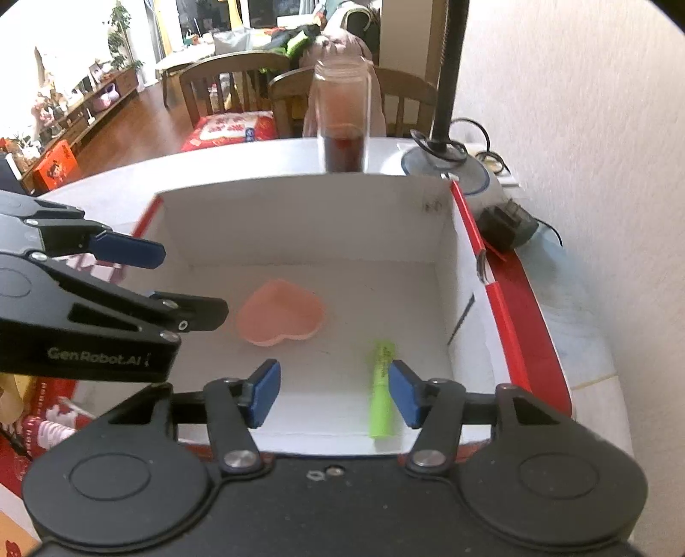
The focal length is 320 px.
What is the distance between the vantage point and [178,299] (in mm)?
123

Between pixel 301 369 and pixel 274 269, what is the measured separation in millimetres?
117

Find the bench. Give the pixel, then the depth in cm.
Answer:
(129, 172), 48.9 cm

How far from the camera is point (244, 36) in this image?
5.368 feet

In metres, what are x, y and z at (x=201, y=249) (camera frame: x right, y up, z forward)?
(-0.144, 0.047, 0.318)

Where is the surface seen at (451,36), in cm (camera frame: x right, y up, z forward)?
(13.8, 30.8, 27.1)

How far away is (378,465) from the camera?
55 mm

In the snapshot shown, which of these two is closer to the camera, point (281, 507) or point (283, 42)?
point (281, 507)

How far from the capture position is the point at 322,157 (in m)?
0.39

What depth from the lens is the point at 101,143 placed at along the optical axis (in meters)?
2.26

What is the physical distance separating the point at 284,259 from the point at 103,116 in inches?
148.78

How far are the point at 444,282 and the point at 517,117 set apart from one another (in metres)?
0.45

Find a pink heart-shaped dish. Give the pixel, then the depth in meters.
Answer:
(283, 313), 0.279 meters

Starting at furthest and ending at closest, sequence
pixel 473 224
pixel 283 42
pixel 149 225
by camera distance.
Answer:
pixel 283 42 → pixel 149 225 → pixel 473 224

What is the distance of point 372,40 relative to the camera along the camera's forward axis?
1.39 meters

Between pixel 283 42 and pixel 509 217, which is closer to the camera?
pixel 509 217

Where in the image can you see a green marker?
(381,394)

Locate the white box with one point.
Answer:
(308, 223)

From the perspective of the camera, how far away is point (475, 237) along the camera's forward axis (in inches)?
8.45

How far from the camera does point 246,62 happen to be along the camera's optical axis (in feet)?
3.02

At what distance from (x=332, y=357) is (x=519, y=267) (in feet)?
0.81
